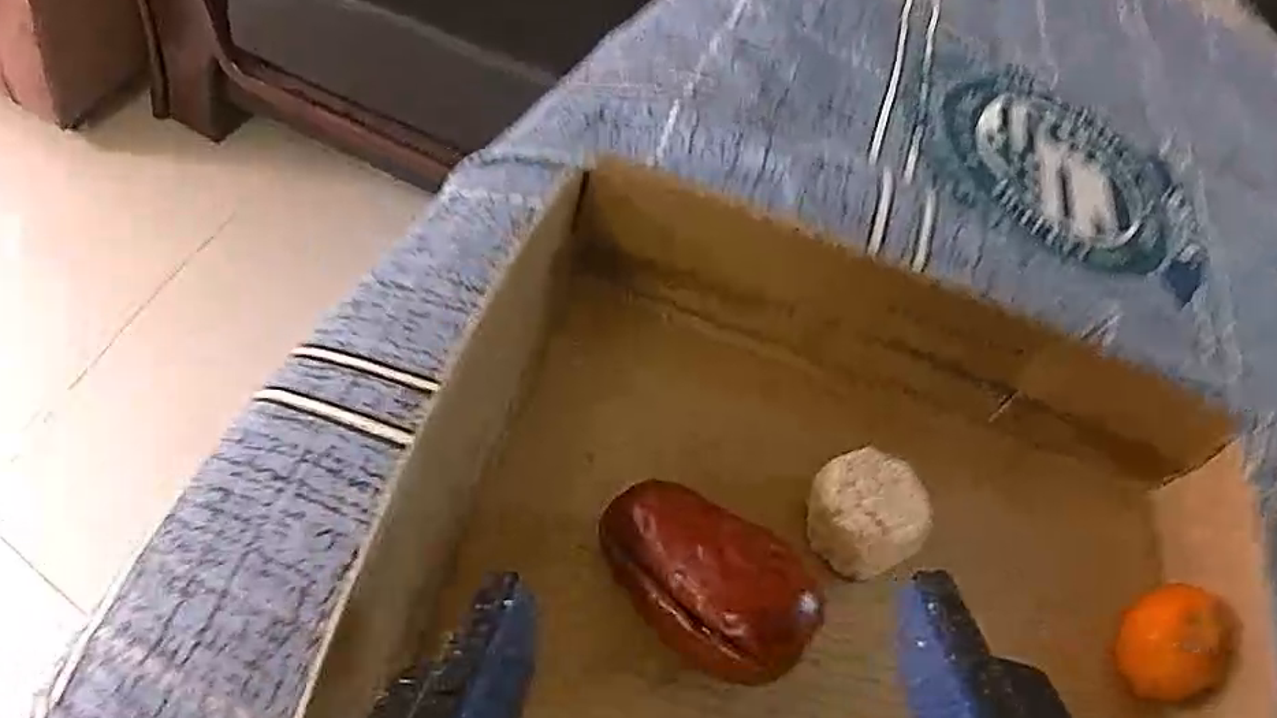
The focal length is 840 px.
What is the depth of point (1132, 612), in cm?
19.6
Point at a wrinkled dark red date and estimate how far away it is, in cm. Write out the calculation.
Pixel: (733, 599)
Edges: (601, 518), (807, 645)
Size in the image = sqrt((807 - 601)**2 + (645 - 518)**2) = 242 px
Actual size ~ 4.9 cm
Depth = focal length * actual size / size in the image = 840 * 4.9 / 242 = 17.0 cm
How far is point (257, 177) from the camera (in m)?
1.155
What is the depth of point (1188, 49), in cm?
48.8
